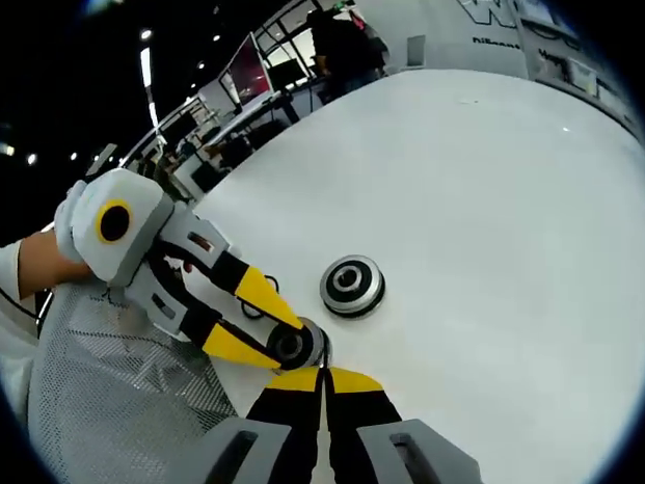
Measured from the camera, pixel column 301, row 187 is 29.3 centimeters away.
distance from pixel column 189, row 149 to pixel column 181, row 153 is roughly 15.0 centimeters
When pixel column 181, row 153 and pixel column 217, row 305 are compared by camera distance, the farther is pixel column 181, row 153.
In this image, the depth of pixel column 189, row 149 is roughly 267.2 centimeters.
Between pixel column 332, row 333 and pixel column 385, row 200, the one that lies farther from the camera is pixel column 385, row 200.
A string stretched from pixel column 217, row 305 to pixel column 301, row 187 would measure 18.4 centimeters.
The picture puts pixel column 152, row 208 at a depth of 11.4 centimeters.
